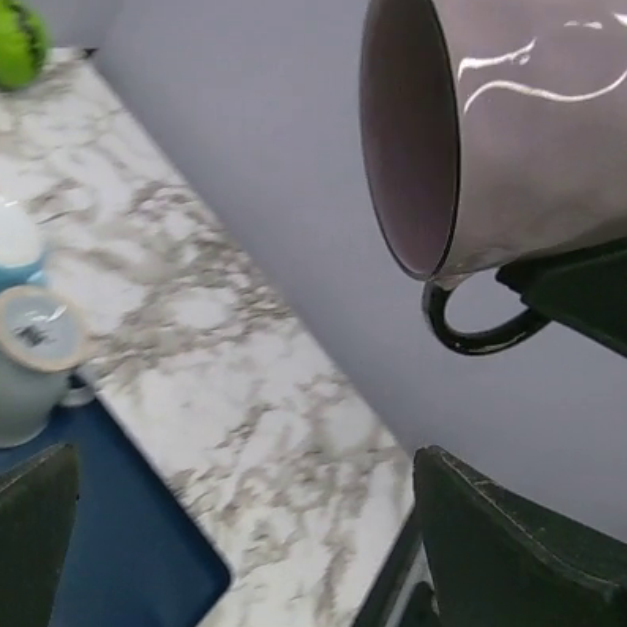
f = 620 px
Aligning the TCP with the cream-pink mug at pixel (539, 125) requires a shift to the right.
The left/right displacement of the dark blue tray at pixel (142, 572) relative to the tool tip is 0.09 m to the left.
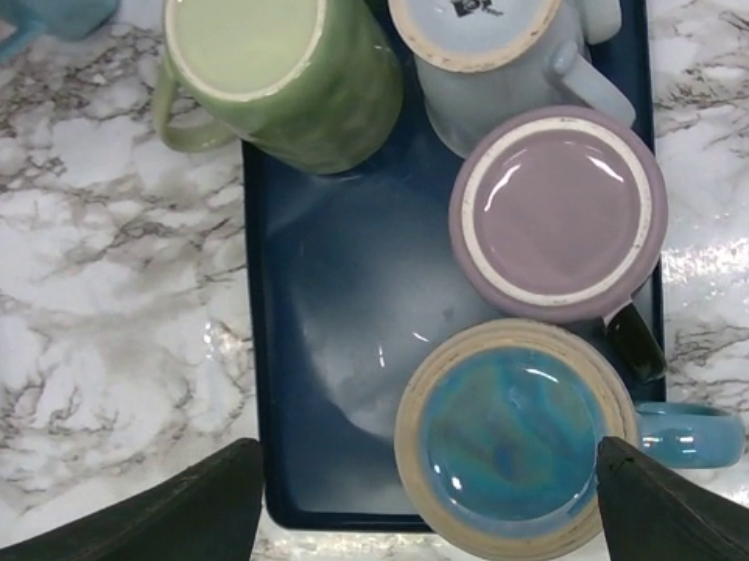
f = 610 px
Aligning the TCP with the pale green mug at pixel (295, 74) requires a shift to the left.
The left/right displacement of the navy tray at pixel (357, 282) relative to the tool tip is 0.04 m to the left.
